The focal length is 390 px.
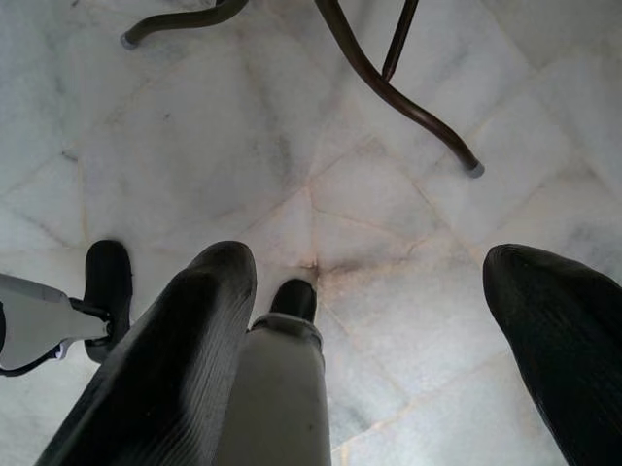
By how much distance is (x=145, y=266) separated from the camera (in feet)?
2.129

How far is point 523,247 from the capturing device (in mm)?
93

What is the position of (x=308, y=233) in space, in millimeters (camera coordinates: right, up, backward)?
(-5, -7, -648)

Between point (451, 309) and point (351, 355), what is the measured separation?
0.181m

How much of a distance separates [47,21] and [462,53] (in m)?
0.715

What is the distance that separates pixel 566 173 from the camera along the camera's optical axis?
2.176ft

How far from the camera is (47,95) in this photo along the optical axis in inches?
26.24

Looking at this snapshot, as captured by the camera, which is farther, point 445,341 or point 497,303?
point 445,341

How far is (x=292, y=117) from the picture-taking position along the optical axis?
0.661m

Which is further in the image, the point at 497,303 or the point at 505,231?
the point at 505,231

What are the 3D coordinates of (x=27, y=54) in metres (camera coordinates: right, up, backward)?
(-0.488, 0.299, -0.672)

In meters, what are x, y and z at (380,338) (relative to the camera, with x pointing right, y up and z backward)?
(0.112, -0.178, -0.639)

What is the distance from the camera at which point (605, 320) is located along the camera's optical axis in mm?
61

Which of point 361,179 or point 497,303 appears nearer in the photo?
point 497,303

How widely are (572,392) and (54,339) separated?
0.521 metres

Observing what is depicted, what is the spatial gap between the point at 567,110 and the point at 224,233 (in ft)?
2.004

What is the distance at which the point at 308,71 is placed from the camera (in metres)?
0.665

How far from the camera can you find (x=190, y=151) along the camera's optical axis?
658mm

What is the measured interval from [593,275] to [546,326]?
0.012 metres

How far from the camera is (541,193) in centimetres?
66.1

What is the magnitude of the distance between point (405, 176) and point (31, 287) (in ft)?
1.755
